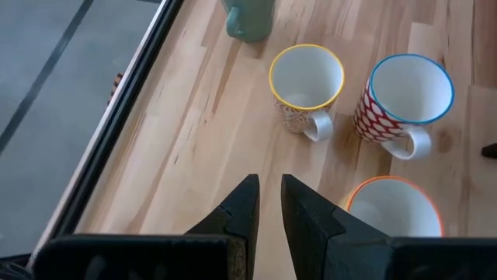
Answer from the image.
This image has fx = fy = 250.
### If a vertical line swept across the image from right to left, which would it hit last: the yellow-rimmed mug at column 306, row 71 or the red-and-white patterned mug at column 406, row 99?
a) the yellow-rimmed mug
b) the red-and-white patterned mug
a

### Suppose the green mug at column 249, row 19 was accidentally set down in the red-and-white patterned mug at column 406, row 99's spot. To return it, should it go left or right in this view?
a) right
b) left
b

### Starting a slow downward pan at the top of the picture, which would a viewer see before the other: the green mug at column 249, row 19 or the red-and-white patterned mug at column 406, row 99?
a) the red-and-white patterned mug
b) the green mug
b

